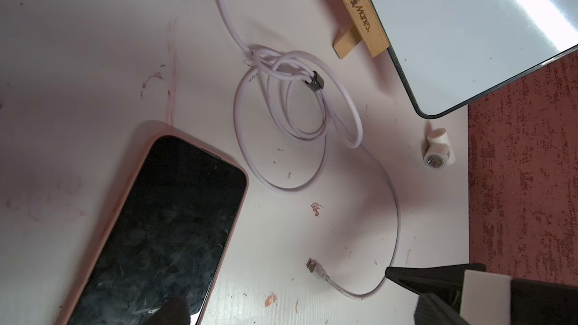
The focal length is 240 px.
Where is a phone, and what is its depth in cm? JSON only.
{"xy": [163, 247], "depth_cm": 15.5}
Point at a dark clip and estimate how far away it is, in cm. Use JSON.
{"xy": [316, 85], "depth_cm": 24.2}
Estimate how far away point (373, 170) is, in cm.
33.9
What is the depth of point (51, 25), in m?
0.13
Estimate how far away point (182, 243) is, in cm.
16.3
